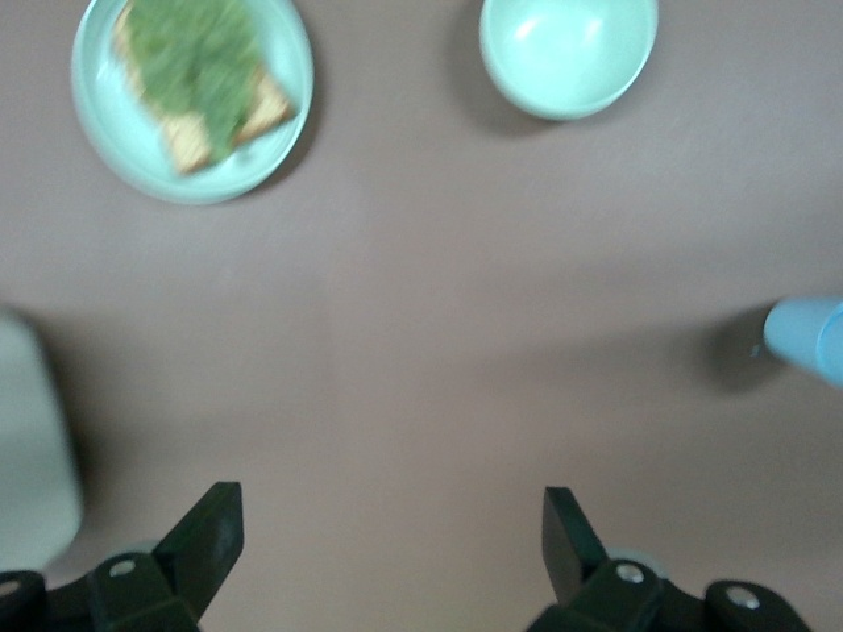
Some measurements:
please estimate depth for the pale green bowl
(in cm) 43.8 centimeters.
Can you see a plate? Yes.
